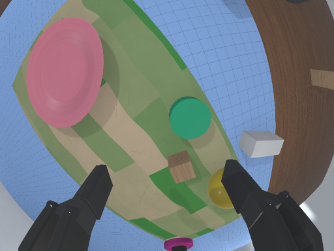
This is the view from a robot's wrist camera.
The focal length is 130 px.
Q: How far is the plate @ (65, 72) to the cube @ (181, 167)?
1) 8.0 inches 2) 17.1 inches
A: 1
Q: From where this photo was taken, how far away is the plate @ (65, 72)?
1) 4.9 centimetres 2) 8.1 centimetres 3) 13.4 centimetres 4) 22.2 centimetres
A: 3
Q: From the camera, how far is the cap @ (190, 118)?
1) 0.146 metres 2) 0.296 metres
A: 1
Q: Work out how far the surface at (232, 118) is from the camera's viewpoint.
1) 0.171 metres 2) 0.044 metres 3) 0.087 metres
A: 1
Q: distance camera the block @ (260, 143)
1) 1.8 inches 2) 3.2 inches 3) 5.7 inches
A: 3
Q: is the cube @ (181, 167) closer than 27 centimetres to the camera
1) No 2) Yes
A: 2
